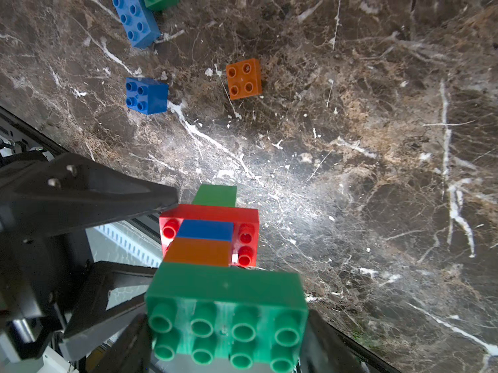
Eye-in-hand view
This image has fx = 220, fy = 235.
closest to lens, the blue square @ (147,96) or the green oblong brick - the green oblong brick
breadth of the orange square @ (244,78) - 4 centimeters
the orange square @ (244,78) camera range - 23 centimeters
